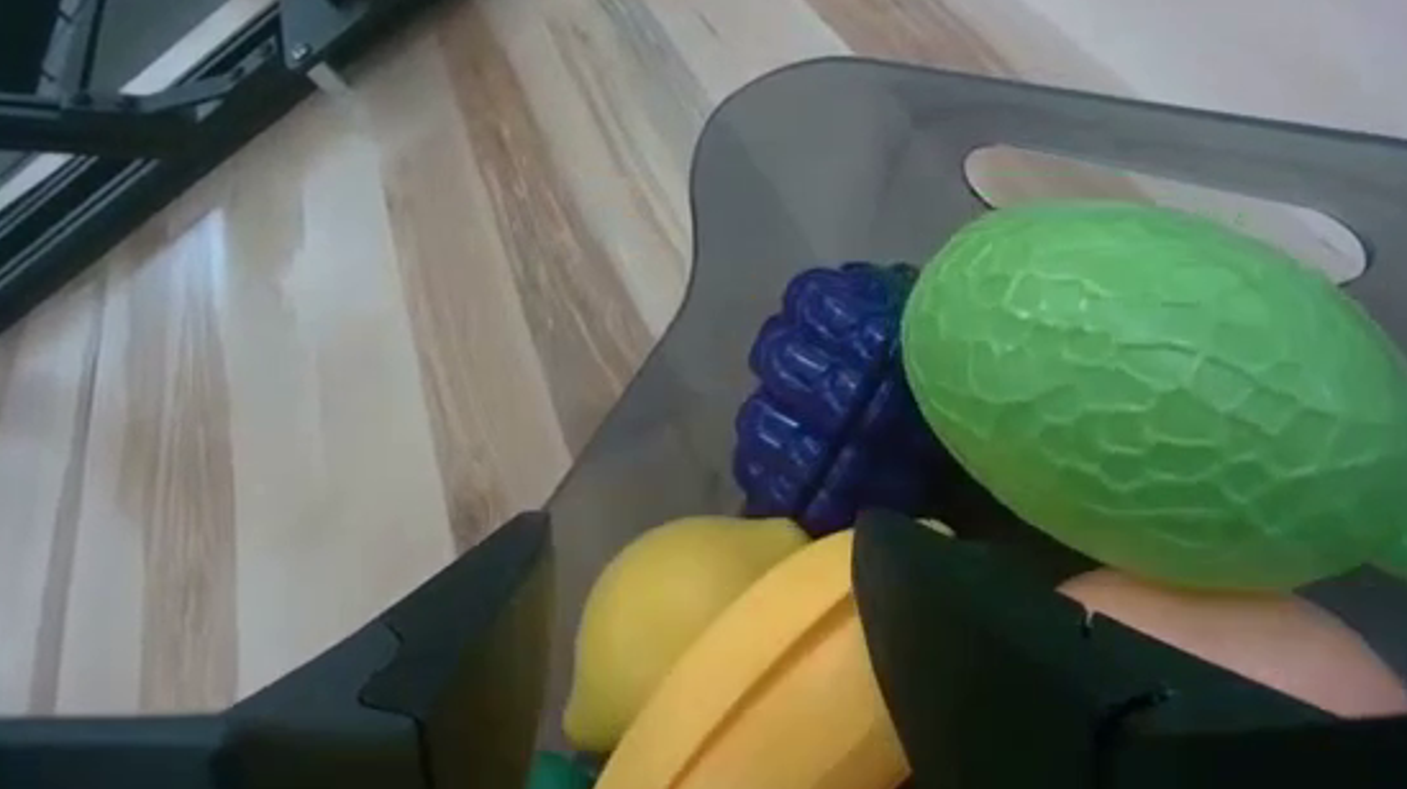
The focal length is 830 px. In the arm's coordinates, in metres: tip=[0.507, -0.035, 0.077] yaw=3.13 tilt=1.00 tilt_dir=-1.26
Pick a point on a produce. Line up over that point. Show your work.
Produce: pixel (1172, 395)
Where the gripper would land: (776, 601)
Error right in the picture ≈ 0.058 m
Error up in the picture ≈ 0.013 m
Picture right, in the arm's axes = (cos(yaw), sin(yaw)) = (cos(3.13), sin(3.13)) = (-1.000, 0.012)
Picture up, in the arm's axes = (-sin(yaw), cos(yaw)) = (-0.012, -1.000)
Move = error right · picture right + error up · picture up = 0.058 · (-1.000, 0.012) + 0.013 · (-0.012, -1.000) = (-0.058, -0.012) m
New position = tip + move = (0.507, -0.035) + (-0.058, -0.012) = (0.449, -0.047) m
Length of the move = √((-0.058)² + (-0.012)²) = 0.059 m
Lined up before moving (within 0.02 m)? 0.059 ≥ 0.02, so no
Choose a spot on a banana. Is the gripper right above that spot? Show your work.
Banana: pixel (757, 762)
Where the gripper would land: (776, 601)
Error right in the picture ≈ -0.007 m
Error up in the picture ≈ -0.023 m
Picture right, in the arm's axes = (cos(yaw), sin(yaw)) = (cos(3.13), sin(3.13)) = (-1.000, 0.012)
Picture up, in the arm's axes = (-sin(yaw), cos(yaw)) = (-0.012, -1.000)
Move = error right · picture right + error up · picture up = -0.007 · (-1.000, 0.012) + (-0.023) · (-0.012, -1.000) = (0.007, 0.023) m
New position = tip + move = (0.507, -0.035) + (0.007, 0.023) = (0.514, -0.012) m
Length of the move = √(0.007² + 0.023²) = 0.024 m
Lined up (within 0.02 m)? 0.024 ≥ 0.02, so no
